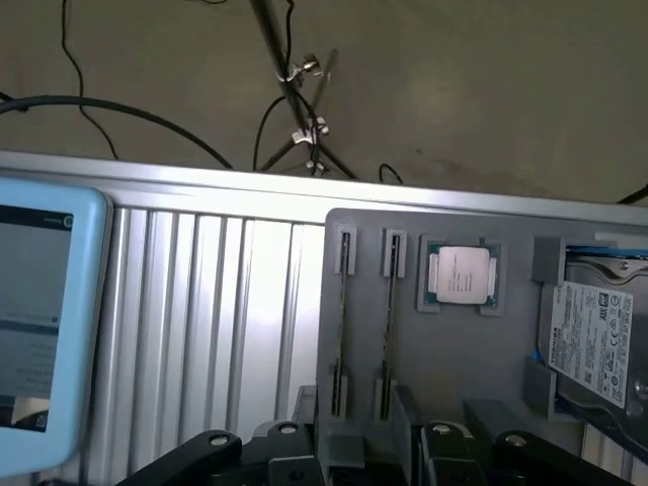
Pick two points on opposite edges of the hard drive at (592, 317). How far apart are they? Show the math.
Physical size ≈ 10.5 cm
Edges: (592, 249), (592, 423)
Size in pixels = 423 - 249 = 174 px
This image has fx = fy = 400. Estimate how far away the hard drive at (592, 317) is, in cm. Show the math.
Depth = focal length · physical size / size in pixels = 400 · 10.5 / 174 = 24.1 cm
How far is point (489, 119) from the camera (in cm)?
116.6
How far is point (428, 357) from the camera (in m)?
0.309
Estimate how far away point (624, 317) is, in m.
0.213
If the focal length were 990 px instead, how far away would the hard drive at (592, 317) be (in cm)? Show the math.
Depth = focal length · physical size / size in pixels = 990 · 10.5 / 174 = 59.7 cm
